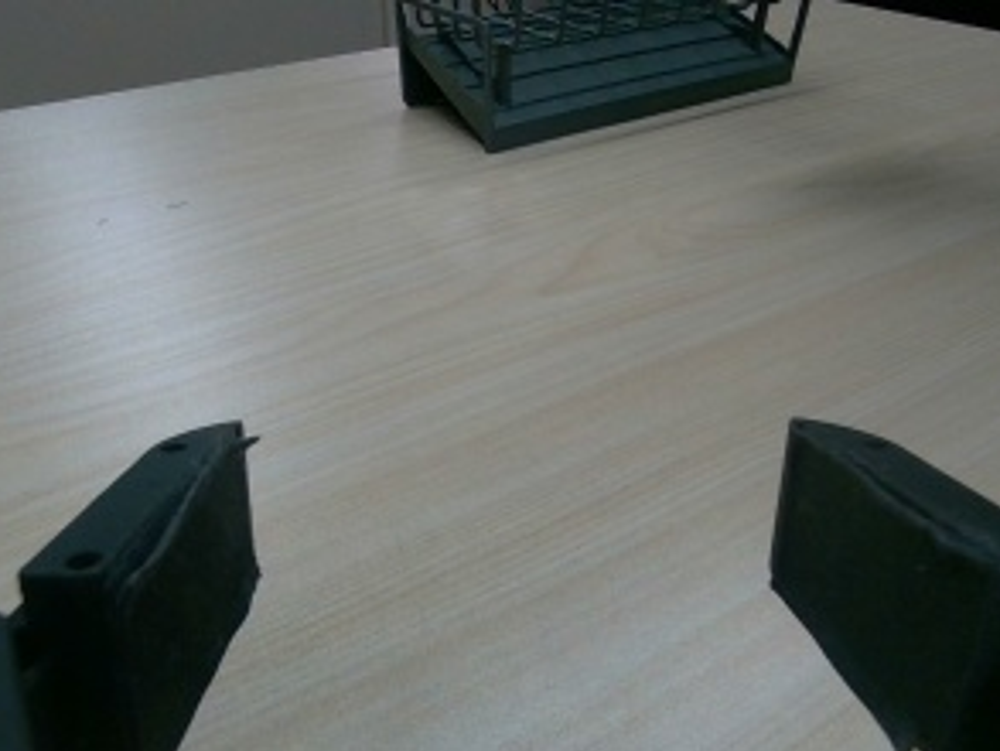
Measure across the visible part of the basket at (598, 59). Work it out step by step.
Actual size ~ 26.2 cm
Edges: (401, 76), (790, 76)
Size in pixels = 790 - 401 = 389 px
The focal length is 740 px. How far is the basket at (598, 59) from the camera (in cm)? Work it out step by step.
Depth = focal length * actual size / size in pixels = 740 * 26.2 / 389 = 49.8 cm
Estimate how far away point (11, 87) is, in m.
1.419
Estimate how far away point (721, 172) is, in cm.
38.6
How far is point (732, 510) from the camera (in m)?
0.204
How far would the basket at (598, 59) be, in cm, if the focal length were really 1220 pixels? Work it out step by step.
Depth = focal length * actual size / size in pixels = 1220 * 26.2 / 389 = 82.2 cm
